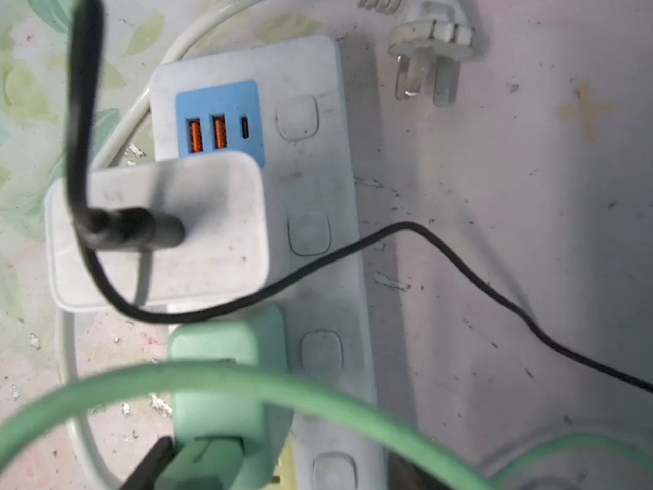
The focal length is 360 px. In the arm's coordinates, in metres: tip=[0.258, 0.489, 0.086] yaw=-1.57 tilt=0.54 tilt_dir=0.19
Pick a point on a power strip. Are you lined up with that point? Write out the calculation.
Power strip: at (315, 182)
Where the gripper would land: (275, 453)
Offset right in the picture: about 0.011 m
Offset up in the picture: about 0.077 m
Picture right, in the arm's axes = (cos(yaw), sin(yaw)) = (cos(-1.57), sin(-1.57)) = (0.001, -1.000)
Picture up, in the arm's axes = (-sin(yaw), cos(yaw)) = (1.000, 0.001)
Move = offset right * picture right + offset up * picture up = 0.011 * (0.001, -1.000) + 0.077 * (1.000, 0.001) = (0.077, -0.011) m
New position = tip + move = (0.258, 0.489) + (0.077, -0.011) = (0.335, 0.478) m
Distance to move = sqrt(0.077^2 + (-0.011)^2) = 0.078 m
Lined up (within 0.02 m)? 0.078 >= 0.02, so no
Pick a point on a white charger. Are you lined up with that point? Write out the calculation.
White charger: at (202, 227)
Where the gripper would land: (275, 453)
Offset right in the picture: about -0.015 m
Offset up in the picture: about 0.055 m
Picture right, in the arm's axes = (cos(yaw), sin(yaw)) = (cos(-1.57), sin(-1.57)) = (0.001, -1.000)
Picture up, in the arm's axes = (-sin(yaw), cos(yaw)) = (1.000, 0.001)
Move = offset right * picture right + offset up * picture up = -0.015 * (0.001, -1.000) + 0.055 * (1.000, 0.001) = (0.055, 0.015) m
New position = tip + move = (0.258, 0.489) + (0.055, 0.015) = (0.313, 0.504) m
Distance to move = sqrt(0.055^2 + 0.015^2) = 0.057 m
Lined up (within 0.02 m)? 0.057 >= 0.02, so no
